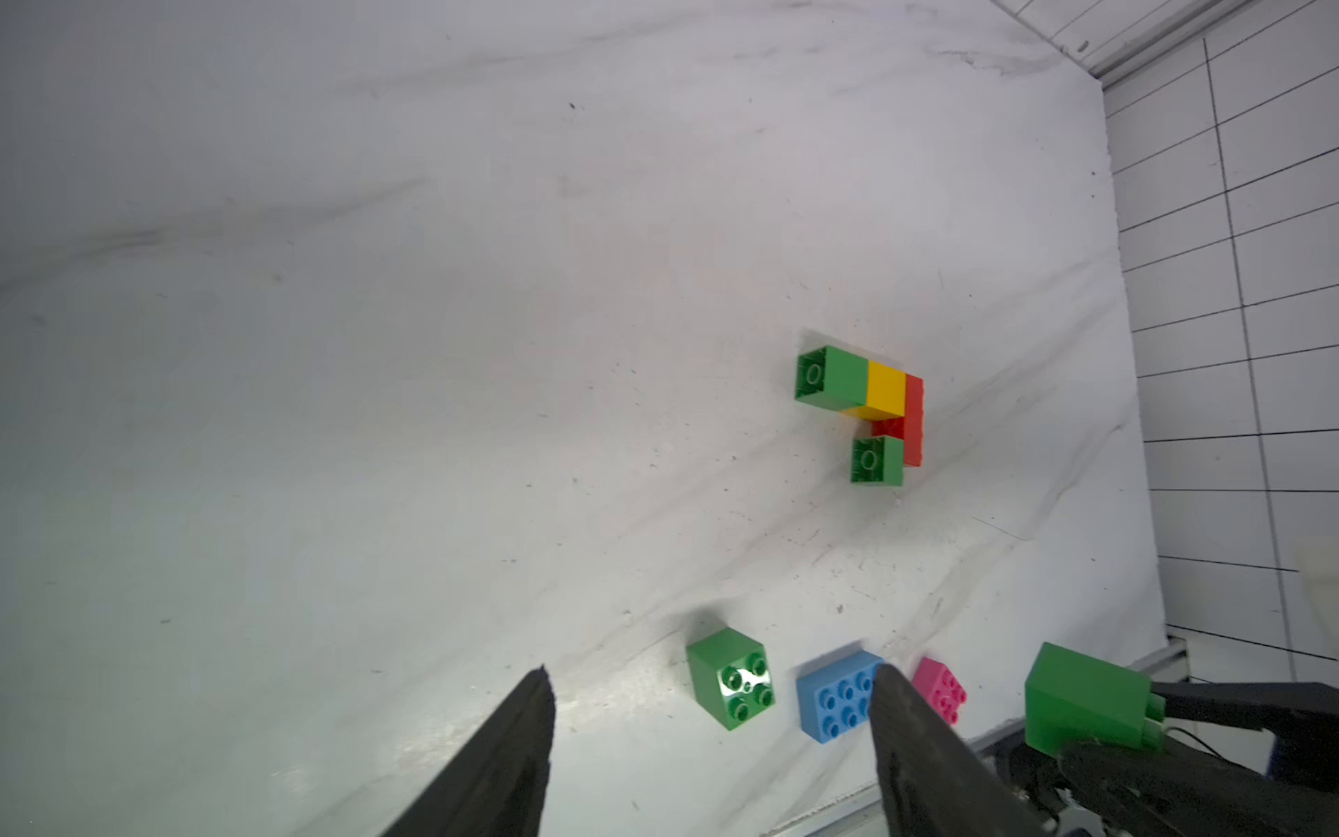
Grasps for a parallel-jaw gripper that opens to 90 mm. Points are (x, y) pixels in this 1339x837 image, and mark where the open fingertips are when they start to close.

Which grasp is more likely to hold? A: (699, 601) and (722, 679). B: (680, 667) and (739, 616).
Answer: B

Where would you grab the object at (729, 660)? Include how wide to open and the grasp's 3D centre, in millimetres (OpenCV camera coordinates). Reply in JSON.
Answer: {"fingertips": [[714, 723], [723, 616]], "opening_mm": 56, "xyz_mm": [15, 136, 275]}

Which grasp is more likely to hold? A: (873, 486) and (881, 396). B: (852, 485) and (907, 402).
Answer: B

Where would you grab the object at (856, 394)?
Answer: [[814, 343], [826, 421]]

